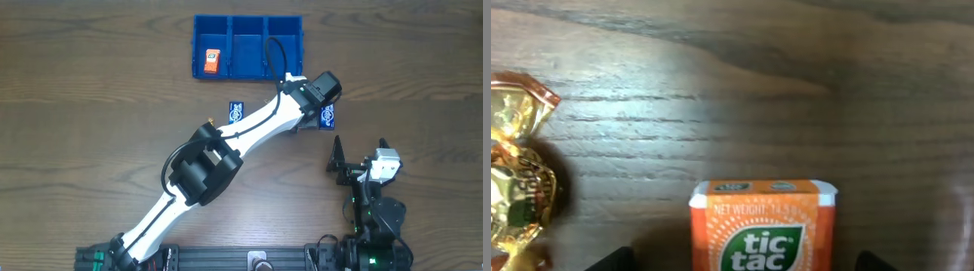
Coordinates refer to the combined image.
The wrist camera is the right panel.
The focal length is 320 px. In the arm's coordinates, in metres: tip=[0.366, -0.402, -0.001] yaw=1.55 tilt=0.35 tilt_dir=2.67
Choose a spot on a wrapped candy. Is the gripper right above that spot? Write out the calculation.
Wrapped candy: at (502, 196)
Spot straight below the gripper: (739, 269)
Offset right in the image ≈ -0.064 m
Offset up in the image ≈ 0.026 m
Image right, in the arm's axes = (cos(yaw), sin(yaw)) = (cos(1.55), sin(1.55)) = (0.021, 1.000)
Image up, in the arm's axes = (-sin(yaw), cos(yaw)) = (-1.000, 0.021)
Move = offset right * image right + offset up * image up = -0.064 * (0.021, 1.000) + 0.026 * (-1.000, 0.021) = (-0.027, -0.063) m
New position = tip + move = (0.366, -0.402) + (-0.027, -0.063) = (0.339, -0.465) m
Distance to move = sqrt((-0.027)^2 + (-0.063)^2) = 0.069 m
Lined up (within 0.02 m)? 0.069 >= 0.02, so no
